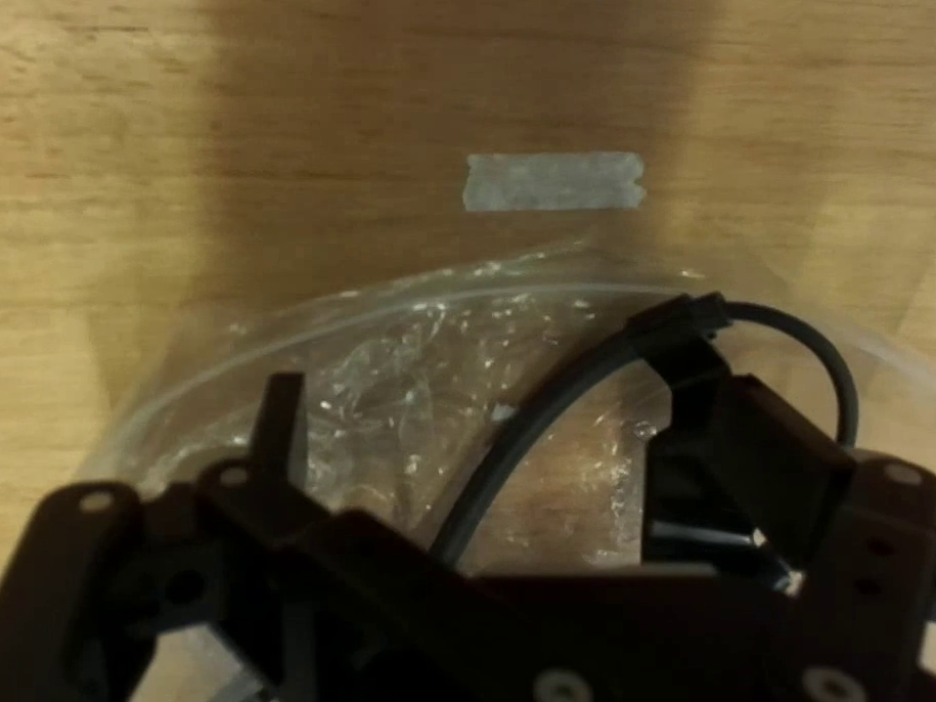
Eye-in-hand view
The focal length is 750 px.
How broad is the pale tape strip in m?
0.013
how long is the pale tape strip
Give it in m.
0.040
